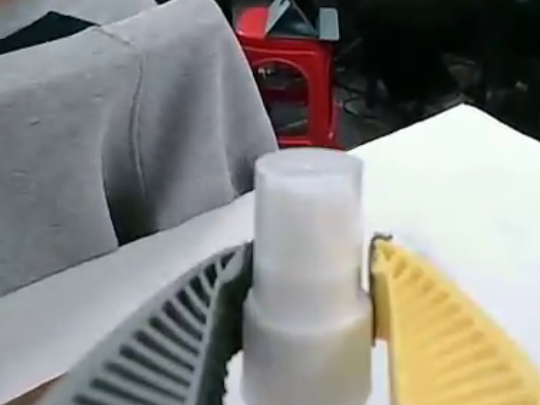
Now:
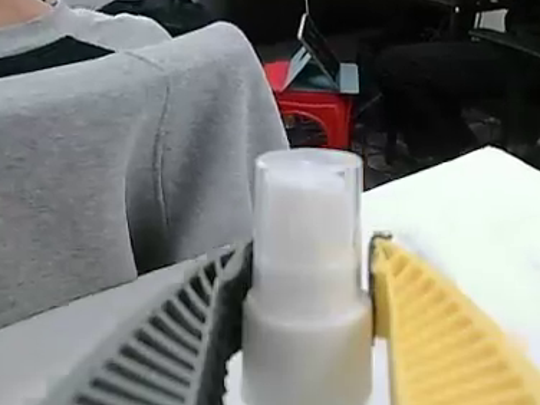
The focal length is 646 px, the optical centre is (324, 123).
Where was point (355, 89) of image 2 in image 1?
[335, 36]
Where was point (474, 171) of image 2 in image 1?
[453, 132]
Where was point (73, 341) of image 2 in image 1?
[59, 313]
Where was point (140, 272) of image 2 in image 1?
[120, 242]
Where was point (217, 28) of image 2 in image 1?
out of view
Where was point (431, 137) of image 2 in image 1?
[411, 82]
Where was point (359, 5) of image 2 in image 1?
out of view
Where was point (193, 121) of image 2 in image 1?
[168, 95]
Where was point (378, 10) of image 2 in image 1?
out of view
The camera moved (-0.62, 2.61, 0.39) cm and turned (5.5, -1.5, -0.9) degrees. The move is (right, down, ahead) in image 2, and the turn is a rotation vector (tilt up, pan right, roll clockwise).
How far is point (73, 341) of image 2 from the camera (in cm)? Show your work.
In image 1: (59, 313)
Lens distortion: small
Corrected for the turn = (59, 313) rotated by (-5.5, 1.5, 0.9) degrees = (67, 376)
Parallax in y = 376 − 341 = 35 px
Pixels from centre = 376 − 123 = 253 px
Depth = (focal length × move down − pixels from centre × move ahead) / parallax = (646 × 2.61 − 253 × 0.39) / 35 = (1686.06 − 98.67) / 35 = 1587.39 / 35 = 45.4 cm
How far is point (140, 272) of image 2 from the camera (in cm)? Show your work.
In image 1: (120, 242)
Lens distortion: small
Corrected for the turn = (120, 242) rotated by (-5.5, 1.5, 0.9) degrees = (132, 303)
Parallax in y = 303 − 272 = 31 px
Pixels from centre = 303 − 123 = 180 px
Depth = (focal length × move down − pixels from centre × move ahead) / parallax = (646 × 2.61 − 180 × 0.39) / 31 = (1686.06 − 70.2) / 31 = 1615.86 / 31 = 52.1 cm
